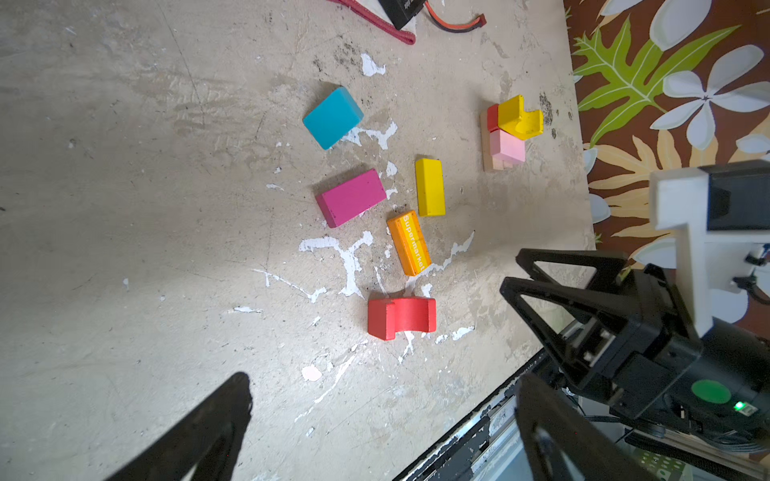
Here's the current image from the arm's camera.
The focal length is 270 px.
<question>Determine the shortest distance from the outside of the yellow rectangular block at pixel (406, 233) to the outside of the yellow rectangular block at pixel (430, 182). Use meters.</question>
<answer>0.015</answer>
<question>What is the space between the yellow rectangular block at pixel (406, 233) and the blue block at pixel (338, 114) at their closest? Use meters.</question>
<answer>0.084</answer>
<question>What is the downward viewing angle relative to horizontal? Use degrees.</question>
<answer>55</answer>
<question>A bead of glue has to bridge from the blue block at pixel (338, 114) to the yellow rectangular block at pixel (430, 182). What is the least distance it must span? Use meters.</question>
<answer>0.082</answer>
